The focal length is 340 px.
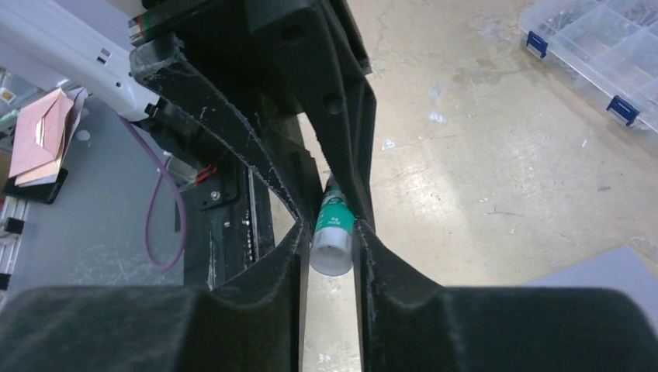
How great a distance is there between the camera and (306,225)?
15.9cm

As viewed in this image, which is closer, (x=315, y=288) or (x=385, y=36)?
(x=315, y=288)

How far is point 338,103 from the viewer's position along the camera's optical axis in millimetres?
131

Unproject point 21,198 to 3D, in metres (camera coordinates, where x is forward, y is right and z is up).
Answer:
(0.678, -0.639, -0.015)

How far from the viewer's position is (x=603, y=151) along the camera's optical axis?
1.132ft

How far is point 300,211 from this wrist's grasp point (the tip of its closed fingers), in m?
0.029

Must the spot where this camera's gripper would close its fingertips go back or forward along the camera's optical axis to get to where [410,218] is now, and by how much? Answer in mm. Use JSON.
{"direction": "forward", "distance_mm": 245}

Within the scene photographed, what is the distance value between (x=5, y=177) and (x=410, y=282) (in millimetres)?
1109

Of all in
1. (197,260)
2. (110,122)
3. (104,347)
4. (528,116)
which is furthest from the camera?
(110,122)

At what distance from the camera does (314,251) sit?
0.146m

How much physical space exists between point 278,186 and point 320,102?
0.049 meters

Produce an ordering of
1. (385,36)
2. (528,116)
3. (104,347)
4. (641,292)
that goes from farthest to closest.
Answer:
1. (385,36)
2. (528,116)
3. (641,292)
4. (104,347)

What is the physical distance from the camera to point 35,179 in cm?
66.4

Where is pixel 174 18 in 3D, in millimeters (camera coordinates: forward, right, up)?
(107, -52, 55)

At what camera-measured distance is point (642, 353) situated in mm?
30

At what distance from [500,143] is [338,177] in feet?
0.997

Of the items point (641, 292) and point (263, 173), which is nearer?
point (263, 173)

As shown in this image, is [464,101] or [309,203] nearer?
[309,203]

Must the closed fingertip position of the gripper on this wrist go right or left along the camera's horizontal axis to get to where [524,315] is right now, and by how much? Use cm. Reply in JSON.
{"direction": "right", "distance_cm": 2.0}

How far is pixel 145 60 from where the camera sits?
111 millimetres

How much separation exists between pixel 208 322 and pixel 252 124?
0.110 meters

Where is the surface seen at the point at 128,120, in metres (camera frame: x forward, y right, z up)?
(0.409, -0.253, 0.086)

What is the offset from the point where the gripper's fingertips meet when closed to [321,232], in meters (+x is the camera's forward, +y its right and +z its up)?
(0.003, -0.004, 0.007)

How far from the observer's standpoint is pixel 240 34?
11.9 centimetres

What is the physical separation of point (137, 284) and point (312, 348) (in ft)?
0.973

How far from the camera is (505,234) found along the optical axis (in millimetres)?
350

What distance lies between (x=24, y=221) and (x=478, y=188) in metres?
0.842
